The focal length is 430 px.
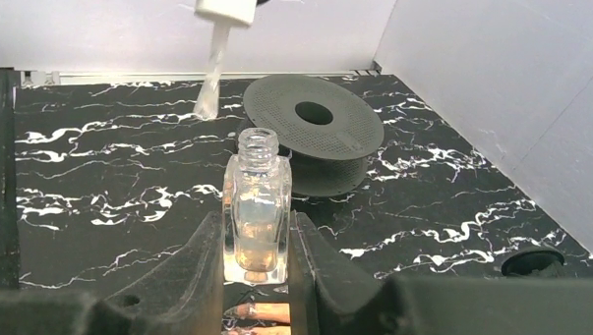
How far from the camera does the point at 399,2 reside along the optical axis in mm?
896

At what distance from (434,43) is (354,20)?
6.64 inches

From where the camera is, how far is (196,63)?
2.632 ft

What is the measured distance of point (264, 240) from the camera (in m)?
0.127

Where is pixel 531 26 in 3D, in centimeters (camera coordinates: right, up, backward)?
(35.6, 21.6, -67.0)

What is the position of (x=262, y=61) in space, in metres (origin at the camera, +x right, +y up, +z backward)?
(-0.071, 0.215, -0.861)

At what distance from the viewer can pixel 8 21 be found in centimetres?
61.1

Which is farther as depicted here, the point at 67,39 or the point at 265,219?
the point at 67,39

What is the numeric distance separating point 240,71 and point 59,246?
539 mm

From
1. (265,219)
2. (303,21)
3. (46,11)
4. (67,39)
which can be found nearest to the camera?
(265,219)

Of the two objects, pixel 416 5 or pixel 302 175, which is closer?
pixel 302 175

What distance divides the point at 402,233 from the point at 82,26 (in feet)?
1.921

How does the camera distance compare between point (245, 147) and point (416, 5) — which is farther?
point (416, 5)

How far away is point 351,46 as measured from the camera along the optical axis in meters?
0.934

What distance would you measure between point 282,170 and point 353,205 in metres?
0.450

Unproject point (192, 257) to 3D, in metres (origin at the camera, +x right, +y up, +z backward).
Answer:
(-0.025, -0.021, -0.099)

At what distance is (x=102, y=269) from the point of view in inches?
15.80

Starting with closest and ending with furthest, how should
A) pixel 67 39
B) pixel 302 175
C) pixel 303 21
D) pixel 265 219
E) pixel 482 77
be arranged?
pixel 265 219 → pixel 302 175 → pixel 67 39 → pixel 482 77 → pixel 303 21

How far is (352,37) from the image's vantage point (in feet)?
3.024

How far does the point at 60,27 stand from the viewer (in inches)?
25.68

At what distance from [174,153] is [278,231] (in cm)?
45.4

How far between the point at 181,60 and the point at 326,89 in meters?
0.307

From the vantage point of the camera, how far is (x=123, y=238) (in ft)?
1.425
